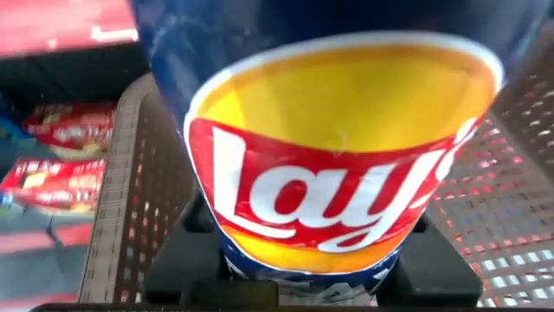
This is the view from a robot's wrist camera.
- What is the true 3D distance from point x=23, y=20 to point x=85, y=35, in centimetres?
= 4.7
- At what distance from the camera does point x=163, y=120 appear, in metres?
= 0.230
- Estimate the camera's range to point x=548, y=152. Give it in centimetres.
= 23.6
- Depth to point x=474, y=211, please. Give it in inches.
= 9.3
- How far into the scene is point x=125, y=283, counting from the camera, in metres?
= 0.147
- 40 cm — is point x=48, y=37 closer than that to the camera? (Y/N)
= Y.
